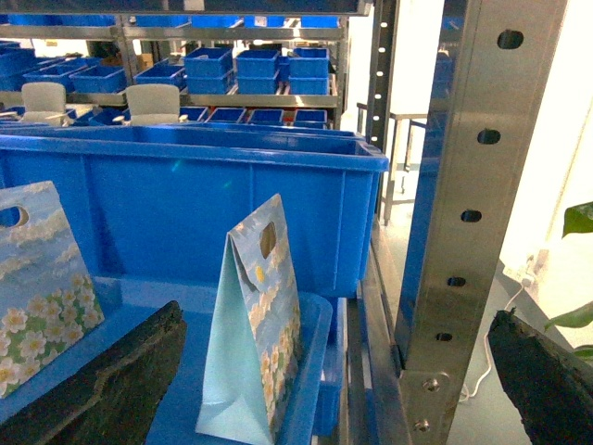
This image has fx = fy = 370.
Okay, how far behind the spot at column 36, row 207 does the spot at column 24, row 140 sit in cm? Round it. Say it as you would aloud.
six centimetres
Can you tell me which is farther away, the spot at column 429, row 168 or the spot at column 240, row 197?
the spot at column 240, row 197
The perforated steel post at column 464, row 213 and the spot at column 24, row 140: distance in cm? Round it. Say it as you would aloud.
forty-four centimetres
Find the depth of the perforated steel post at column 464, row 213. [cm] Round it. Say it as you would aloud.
twenty-three centimetres
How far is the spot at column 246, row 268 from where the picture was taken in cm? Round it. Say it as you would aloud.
twenty-three centimetres
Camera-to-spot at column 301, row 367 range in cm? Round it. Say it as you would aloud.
thirty-three centimetres
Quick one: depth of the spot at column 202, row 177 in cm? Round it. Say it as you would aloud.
forty centimetres
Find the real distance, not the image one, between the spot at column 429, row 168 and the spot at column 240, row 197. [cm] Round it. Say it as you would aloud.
twenty-two centimetres
